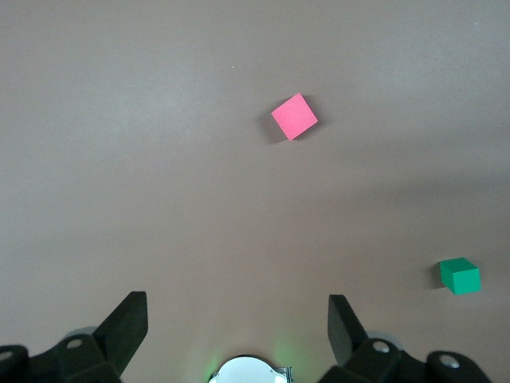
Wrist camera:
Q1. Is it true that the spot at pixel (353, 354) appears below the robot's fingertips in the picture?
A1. Yes.

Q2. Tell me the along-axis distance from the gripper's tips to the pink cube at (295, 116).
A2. 0.391 metres along the approach axis.

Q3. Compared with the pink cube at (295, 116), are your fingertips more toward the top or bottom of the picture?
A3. The fingertips are nearer the bottom of the picture than the pink cube at (295, 116).

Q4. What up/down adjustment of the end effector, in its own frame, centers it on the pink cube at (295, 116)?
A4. Move 0.166 metres up.

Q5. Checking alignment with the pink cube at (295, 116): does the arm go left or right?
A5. right

